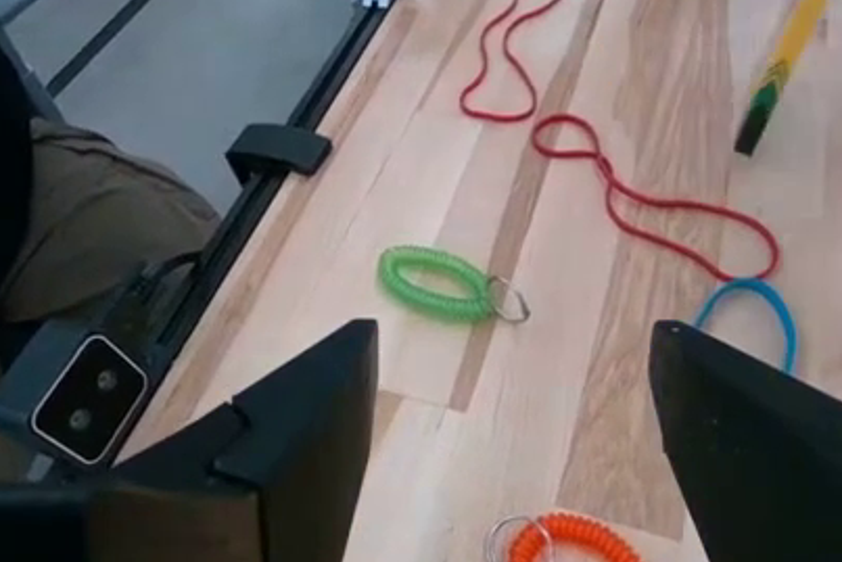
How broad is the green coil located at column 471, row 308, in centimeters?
The green coil located at column 471, row 308 has a width of 3cm.
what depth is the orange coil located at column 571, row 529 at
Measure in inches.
Relative to the camera, the orange coil located at column 571, row 529 sits at a depth of 10in.
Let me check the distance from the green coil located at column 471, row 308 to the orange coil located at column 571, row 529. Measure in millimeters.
The Euclidean distance from the green coil located at column 471, row 308 to the orange coil located at column 571, row 529 measures 102mm.
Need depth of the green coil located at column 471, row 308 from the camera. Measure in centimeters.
In this image, the depth of the green coil located at column 471, row 308 is roughly 31cm.
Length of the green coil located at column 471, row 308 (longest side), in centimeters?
Physically, the green coil located at column 471, row 308 is about 6cm in length.
